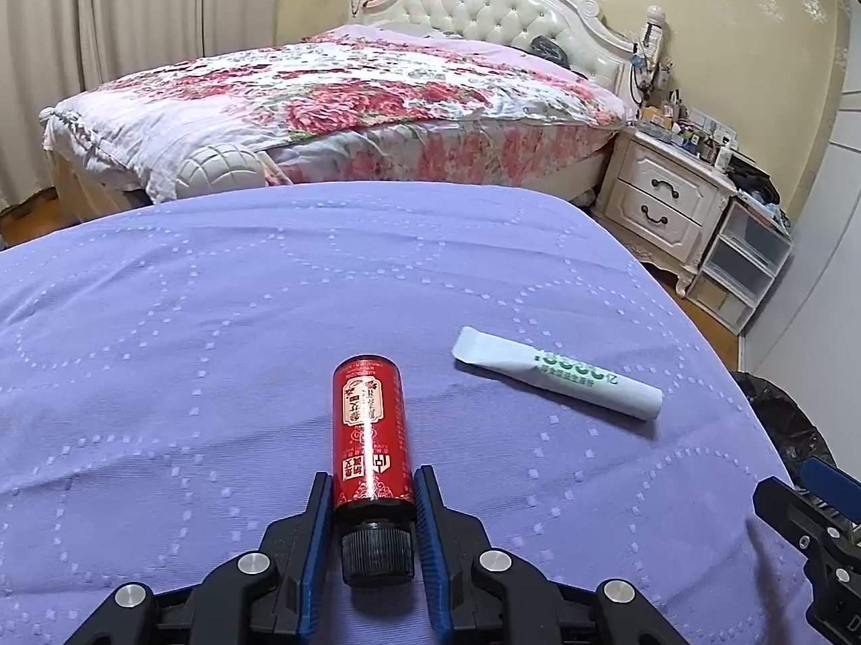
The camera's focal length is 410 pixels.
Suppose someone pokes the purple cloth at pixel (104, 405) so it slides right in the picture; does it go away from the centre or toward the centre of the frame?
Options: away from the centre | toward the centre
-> toward the centre
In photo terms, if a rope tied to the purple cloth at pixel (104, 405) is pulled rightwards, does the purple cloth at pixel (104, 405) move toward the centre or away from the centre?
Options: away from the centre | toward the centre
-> toward the centre
